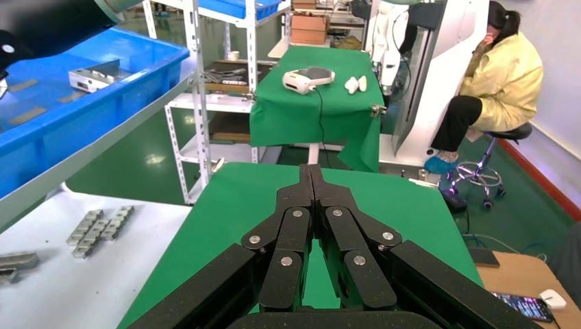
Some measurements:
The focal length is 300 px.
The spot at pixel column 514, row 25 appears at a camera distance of 160.9 centimetres.
